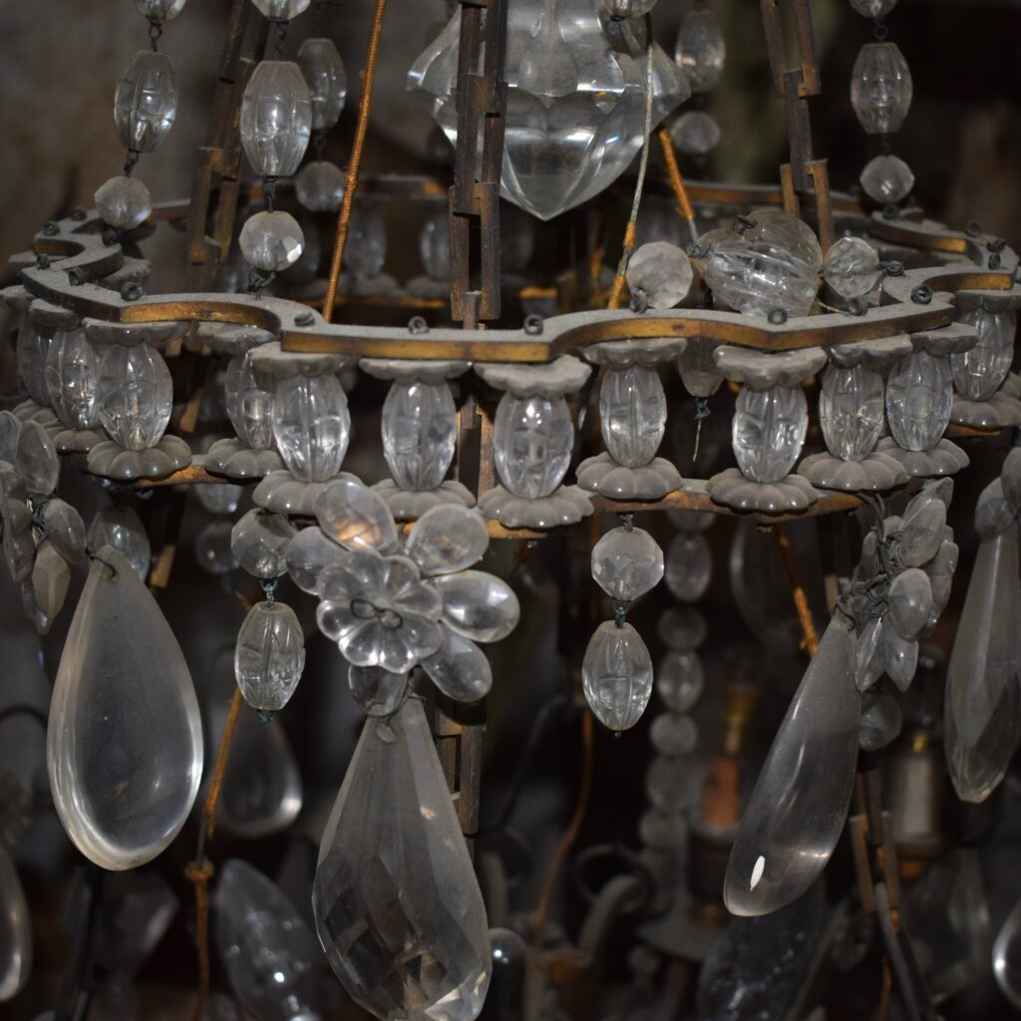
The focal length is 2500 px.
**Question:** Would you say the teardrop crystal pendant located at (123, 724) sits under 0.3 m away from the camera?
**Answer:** nope

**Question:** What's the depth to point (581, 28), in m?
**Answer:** It's about 0.741 m away.

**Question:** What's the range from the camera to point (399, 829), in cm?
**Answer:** Estimated at 66.1 cm.

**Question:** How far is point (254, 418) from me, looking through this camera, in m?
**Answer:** 0.688 m or so.

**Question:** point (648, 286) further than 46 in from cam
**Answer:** nope

